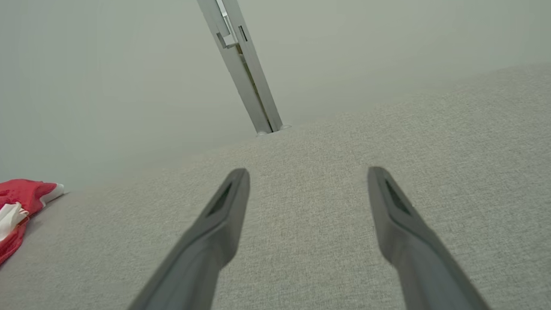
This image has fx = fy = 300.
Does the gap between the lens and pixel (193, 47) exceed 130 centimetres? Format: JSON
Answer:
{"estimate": false}
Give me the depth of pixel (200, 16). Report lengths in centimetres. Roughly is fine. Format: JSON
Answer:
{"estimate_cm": 66}
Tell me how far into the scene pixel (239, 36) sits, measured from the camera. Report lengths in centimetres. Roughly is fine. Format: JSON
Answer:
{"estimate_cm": 68}
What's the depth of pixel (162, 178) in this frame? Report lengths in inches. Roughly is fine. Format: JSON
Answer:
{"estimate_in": 18}
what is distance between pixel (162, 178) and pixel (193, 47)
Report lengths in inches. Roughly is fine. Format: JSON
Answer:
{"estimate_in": 15}
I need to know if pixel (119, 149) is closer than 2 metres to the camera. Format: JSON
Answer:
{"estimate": true}
